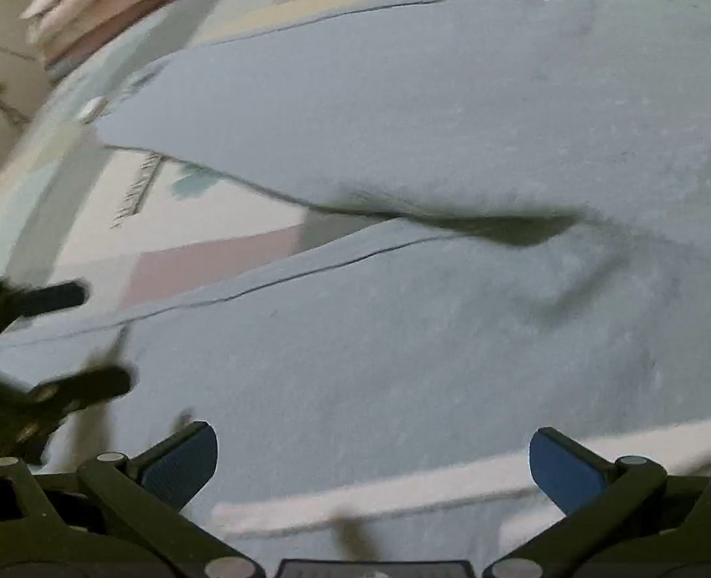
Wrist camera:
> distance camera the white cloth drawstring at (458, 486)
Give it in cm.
16.3 cm
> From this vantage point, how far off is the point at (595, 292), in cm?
16.8 cm
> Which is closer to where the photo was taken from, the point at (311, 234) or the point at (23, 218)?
the point at (311, 234)
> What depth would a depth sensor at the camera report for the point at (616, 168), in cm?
19.9 cm
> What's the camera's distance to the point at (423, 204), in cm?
22.9 cm
